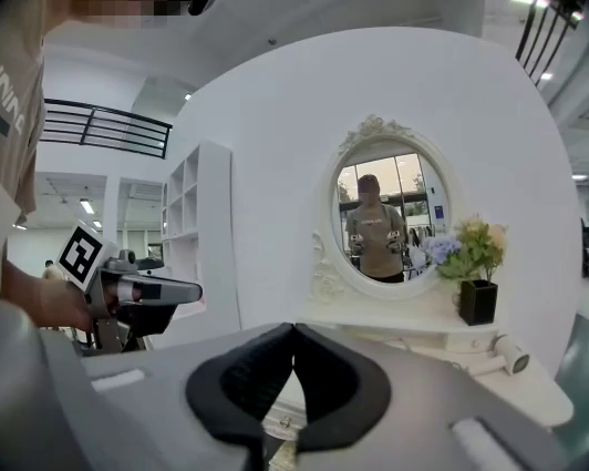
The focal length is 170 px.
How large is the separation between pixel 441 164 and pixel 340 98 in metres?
0.556

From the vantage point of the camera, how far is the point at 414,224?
0.548 m

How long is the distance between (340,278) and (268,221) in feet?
1.693

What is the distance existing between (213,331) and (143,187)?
306.2cm

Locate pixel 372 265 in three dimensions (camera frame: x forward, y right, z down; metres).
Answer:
(0.626, 0.312, 0.118)

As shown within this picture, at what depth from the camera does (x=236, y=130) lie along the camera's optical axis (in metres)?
1.185

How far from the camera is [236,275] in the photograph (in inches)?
45.39

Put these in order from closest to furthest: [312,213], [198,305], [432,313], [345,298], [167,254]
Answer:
[432,313] → [345,298] → [312,213] → [198,305] → [167,254]

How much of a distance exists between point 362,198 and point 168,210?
5.279 feet

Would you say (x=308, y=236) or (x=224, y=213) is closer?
(x=308, y=236)

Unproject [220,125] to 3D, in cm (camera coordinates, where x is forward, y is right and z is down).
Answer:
(134.1, -68.7, -103.0)

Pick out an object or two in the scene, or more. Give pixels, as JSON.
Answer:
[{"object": "oval mirror", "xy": [386, 218]}]

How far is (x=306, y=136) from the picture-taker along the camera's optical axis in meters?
0.794

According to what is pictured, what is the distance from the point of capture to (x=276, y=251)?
2.996ft

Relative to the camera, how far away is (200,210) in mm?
995

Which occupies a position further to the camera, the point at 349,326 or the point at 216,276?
the point at 216,276

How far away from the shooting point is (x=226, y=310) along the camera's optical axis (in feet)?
3.480

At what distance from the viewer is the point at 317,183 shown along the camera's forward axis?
0.754 metres
